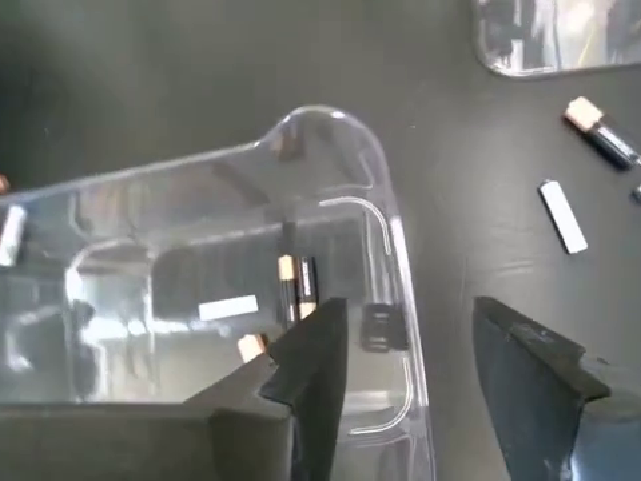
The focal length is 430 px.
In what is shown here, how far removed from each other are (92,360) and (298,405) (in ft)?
0.941

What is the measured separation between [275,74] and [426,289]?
17.3 centimetres

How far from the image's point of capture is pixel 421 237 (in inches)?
10.13

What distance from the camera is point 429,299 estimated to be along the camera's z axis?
0.826 ft

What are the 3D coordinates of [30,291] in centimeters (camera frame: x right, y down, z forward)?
(-20.2, 3.6, 32.3)

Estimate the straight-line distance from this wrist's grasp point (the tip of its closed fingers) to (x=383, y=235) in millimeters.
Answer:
159

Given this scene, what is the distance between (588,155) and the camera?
237mm

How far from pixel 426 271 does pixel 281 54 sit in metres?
0.175

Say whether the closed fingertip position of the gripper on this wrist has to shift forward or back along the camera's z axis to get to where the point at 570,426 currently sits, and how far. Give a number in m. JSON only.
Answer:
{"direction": "back", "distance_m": 0.047}

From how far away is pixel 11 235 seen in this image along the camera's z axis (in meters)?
0.333

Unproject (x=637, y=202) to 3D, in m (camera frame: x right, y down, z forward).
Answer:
(0.180, -0.022, 0.227)

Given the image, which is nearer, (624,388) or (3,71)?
(624,388)

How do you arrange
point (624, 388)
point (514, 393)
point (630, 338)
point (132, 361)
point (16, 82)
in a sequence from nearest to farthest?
point (624, 388)
point (514, 393)
point (630, 338)
point (132, 361)
point (16, 82)

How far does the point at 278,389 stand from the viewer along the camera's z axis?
0.064m

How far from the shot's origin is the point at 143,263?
303mm

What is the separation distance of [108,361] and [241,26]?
244 millimetres

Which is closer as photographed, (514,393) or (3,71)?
(514,393)

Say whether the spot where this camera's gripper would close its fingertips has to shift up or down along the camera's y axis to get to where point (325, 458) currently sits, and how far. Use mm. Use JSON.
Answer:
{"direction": "down", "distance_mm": 24}

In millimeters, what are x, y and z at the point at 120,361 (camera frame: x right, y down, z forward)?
(-131, 80, 299)

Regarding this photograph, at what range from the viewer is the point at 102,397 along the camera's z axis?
0.299 meters

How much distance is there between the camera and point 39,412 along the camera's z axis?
38 millimetres

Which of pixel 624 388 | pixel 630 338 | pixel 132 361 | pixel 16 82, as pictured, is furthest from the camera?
pixel 16 82

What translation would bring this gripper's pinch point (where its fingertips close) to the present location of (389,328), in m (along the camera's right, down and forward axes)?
(0.020, 0.033, 0.149)

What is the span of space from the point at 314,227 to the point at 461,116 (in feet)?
0.374

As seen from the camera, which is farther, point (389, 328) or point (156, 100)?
point (156, 100)

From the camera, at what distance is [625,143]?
0.224m

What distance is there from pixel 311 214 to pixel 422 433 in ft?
0.482
